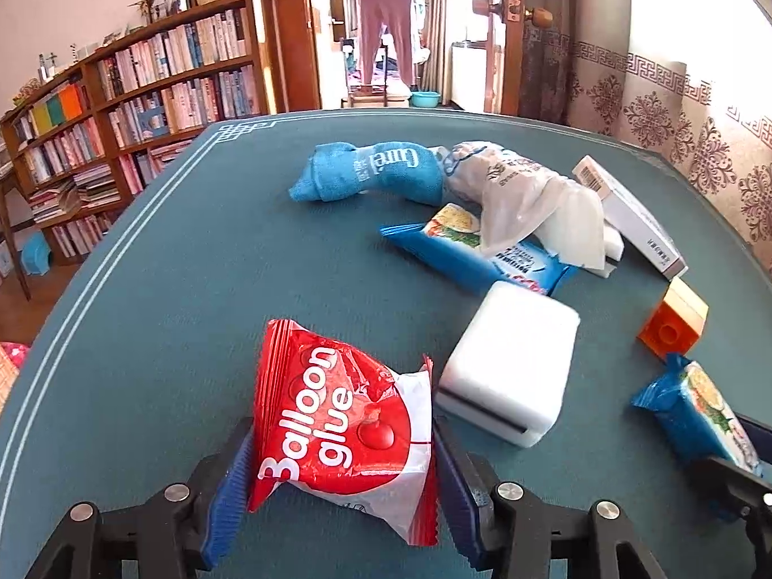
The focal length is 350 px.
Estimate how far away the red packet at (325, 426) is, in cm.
11.0
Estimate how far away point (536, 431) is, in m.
0.111
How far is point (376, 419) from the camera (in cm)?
10.5
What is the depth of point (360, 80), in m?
2.387
